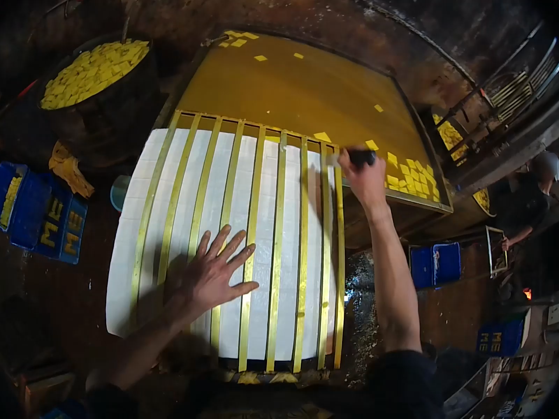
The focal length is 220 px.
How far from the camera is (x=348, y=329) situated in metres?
1.339

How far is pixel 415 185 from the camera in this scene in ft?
2.615

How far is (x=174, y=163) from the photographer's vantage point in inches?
17.42

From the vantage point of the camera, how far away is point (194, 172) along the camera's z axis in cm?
45.5

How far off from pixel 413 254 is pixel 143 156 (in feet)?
6.102

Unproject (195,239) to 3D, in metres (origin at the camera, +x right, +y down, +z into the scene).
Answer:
(-0.165, 0.059, 0.397)

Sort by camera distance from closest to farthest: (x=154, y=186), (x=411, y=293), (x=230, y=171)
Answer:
(x=411, y=293)
(x=154, y=186)
(x=230, y=171)

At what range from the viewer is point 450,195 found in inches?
31.30

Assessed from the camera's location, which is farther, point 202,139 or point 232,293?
point 202,139

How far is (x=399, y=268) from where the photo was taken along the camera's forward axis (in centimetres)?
30.4

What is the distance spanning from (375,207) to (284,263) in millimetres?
222

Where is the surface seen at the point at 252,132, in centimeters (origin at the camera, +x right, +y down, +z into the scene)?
(-6.7, -19.4, 51.4)

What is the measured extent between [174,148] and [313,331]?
0.522 meters

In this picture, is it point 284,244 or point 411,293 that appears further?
point 284,244

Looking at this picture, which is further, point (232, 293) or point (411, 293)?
point (232, 293)

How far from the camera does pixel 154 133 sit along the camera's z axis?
44.9cm

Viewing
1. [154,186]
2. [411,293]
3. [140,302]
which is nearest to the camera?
[411,293]

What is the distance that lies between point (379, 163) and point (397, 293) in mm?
222

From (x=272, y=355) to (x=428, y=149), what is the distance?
1.143m

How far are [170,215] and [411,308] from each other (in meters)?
0.477

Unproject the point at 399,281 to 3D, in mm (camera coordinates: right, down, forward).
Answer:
(196, 116, 299)

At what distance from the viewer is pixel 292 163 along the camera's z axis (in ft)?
1.721

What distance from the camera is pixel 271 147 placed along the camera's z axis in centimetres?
52.4
